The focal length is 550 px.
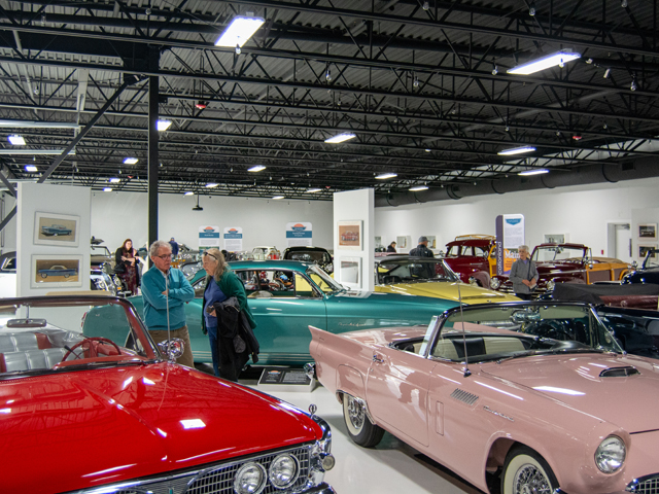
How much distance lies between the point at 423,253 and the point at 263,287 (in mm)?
6863

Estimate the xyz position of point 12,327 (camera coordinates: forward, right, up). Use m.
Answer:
(3.12, -1.83, -0.47)

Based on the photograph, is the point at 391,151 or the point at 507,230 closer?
the point at 507,230

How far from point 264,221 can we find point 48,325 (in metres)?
31.8

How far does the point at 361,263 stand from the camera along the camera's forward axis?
1032cm

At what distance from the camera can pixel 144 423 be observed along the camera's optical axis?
210cm

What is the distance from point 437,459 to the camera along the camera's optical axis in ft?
10.6

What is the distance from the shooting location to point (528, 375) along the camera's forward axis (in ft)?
10.1

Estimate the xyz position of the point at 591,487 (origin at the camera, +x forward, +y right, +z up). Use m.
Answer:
(2.27, 1.08, -1.00)

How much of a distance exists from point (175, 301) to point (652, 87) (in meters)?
13.4

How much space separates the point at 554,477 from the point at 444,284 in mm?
6641

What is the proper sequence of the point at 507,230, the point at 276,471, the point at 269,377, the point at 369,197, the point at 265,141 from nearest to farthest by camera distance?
the point at 276,471 → the point at 269,377 → the point at 369,197 → the point at 507,230 → the point at 265,141

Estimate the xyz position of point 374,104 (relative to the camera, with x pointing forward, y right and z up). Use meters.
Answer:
(16.19, 1.32, 4.23)

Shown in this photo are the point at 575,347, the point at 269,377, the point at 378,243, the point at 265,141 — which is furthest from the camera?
the point at 378,243

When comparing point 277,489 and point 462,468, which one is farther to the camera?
point 462,468

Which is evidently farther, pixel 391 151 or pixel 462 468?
pixel 391 151

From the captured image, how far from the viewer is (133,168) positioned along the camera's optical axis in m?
26.1

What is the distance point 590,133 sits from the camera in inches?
617

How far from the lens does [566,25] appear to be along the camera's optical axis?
951 centimetres

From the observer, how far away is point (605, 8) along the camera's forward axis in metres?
9.54

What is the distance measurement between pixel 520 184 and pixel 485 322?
837 inches

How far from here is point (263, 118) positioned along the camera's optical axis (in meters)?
15.8

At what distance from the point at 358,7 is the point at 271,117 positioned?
24.8ft
